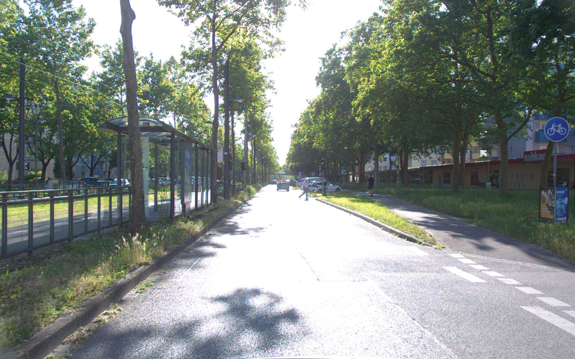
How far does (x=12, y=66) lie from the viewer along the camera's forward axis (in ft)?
102

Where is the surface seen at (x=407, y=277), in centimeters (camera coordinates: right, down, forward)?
(183, 153, 771)

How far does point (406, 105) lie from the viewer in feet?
96.2

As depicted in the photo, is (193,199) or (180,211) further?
(193,199)

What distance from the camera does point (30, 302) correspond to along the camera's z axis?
16.6ft

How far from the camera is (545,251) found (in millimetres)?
10288

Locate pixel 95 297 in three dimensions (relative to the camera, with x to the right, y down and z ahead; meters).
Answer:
(-2.28, 1.34, 5.59)

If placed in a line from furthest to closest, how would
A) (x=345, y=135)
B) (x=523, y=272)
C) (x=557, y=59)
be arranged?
(x=345, y=135) → (x=557, y=59) → (x=523, y=272)

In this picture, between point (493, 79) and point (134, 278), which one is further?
point (493, 79)

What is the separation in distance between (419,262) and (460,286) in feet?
6.83

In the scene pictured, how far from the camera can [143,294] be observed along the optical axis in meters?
6.35

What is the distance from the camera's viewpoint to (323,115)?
6182 centimetres

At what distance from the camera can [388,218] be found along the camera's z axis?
16230 millimetres

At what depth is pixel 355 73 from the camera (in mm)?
36869

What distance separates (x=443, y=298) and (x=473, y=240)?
606cm

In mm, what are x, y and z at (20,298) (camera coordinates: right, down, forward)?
(-2851, 1219, 5075)

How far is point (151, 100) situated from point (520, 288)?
55.4m

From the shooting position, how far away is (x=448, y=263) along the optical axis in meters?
9.13

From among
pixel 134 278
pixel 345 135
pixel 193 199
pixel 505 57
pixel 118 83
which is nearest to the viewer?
pixel 134 278

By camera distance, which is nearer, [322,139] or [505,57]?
[505,57]

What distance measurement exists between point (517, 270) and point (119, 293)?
6.65 m

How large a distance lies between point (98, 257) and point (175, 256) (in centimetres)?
207

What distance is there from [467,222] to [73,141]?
57.8 metres
